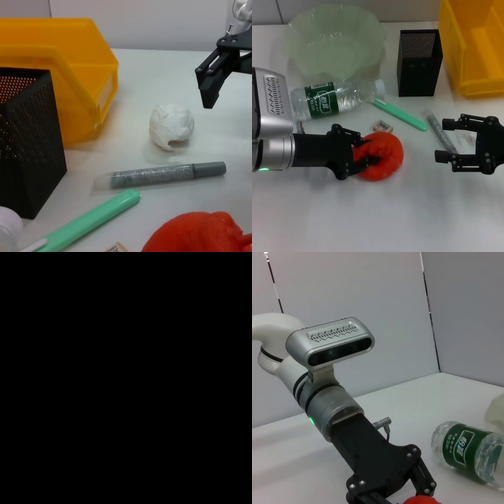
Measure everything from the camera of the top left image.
Measure longest side of the glue stick at pixel (x=163, y=176). (in cm)
12.9 centimetres

Give me the width of the glue stick at pixel (x=163, y=176), please. (in cm)
1.6 centimetres

Which is closer to where the photo was taken from, the glue stick at pixel (x=163, y=176) or the pen holder at pixel (x=11, y=136)?
The pen holder

